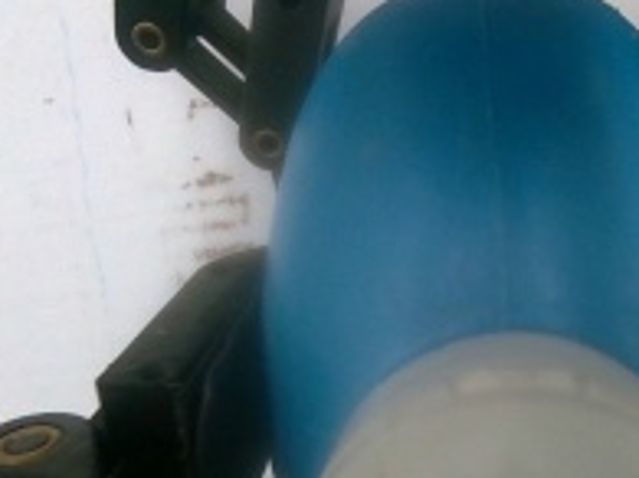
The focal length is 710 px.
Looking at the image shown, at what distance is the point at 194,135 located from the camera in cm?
34.0

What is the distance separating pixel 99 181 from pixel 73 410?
11.5 centimetres

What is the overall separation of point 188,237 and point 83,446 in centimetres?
27.8

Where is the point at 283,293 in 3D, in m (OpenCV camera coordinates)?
(-0.003, 0.005, 0.073)

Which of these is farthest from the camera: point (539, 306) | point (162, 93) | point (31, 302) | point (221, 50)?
point (31, 302)

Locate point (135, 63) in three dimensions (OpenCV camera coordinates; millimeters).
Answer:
(-26, -26, 113)

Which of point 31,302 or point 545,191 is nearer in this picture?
point 545,191

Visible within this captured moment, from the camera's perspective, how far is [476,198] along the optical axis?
0.063 meters

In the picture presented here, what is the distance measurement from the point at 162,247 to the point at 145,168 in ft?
0.121

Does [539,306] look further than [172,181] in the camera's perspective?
No

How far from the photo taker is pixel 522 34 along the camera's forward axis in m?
0.068

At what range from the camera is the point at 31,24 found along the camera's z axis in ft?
1.154

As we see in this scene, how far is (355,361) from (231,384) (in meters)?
0.019

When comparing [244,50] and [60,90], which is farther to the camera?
[60,90]

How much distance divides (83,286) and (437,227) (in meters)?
0.323

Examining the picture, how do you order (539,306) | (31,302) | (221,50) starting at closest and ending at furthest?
(539,306)
(221,50)
(31,302)

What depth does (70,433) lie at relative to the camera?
0.245ft

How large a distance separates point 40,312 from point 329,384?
1.086 feet

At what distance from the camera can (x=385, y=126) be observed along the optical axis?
0.223 feet

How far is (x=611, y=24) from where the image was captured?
0.227ft

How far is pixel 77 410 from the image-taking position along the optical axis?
1.216ft

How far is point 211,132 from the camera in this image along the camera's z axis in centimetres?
33.8

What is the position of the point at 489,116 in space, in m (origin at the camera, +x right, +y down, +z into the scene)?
(0.016, -0.011, 0.065)
